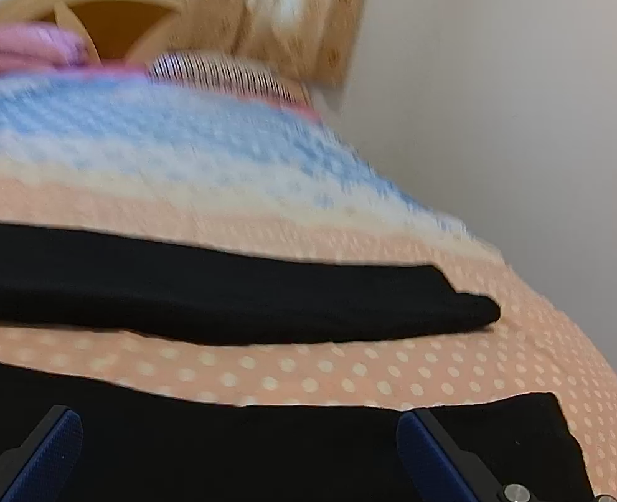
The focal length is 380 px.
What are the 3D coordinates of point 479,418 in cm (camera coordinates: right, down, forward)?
(11.4, 10.1, 21.3)

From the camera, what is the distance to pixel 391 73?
6.316 ft

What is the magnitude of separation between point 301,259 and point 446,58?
73.56 inches

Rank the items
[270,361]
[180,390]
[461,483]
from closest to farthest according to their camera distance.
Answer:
[461,483] < [180,390] < [270,361]

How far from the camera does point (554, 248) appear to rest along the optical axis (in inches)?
44.79

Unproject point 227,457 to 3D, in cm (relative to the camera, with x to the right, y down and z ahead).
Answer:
(-3.6, 9.9, 16.2)

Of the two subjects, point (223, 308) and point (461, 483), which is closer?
point (461, 483)

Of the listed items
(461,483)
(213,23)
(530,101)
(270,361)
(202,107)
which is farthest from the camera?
(213,23)

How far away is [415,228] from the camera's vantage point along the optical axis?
546 mm

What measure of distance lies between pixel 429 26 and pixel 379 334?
7.022 ft

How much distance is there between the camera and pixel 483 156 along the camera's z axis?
4.988 ft

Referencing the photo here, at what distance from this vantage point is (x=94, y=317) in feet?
0.71

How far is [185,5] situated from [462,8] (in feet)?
4.47

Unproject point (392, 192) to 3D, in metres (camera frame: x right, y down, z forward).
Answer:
(0.161, -0.112, 0.717)

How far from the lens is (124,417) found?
15.8cm

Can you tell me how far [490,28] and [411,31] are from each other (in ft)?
1.69

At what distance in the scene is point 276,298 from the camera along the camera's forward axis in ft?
0.96

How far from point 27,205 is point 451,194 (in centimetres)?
170.9

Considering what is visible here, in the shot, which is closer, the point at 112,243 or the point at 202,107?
the point at 112,243

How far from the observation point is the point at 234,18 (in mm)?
1534

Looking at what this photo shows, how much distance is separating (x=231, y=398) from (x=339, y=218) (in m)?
0.34

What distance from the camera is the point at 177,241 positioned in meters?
0.35

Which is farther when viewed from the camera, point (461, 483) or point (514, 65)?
point (514, 65)
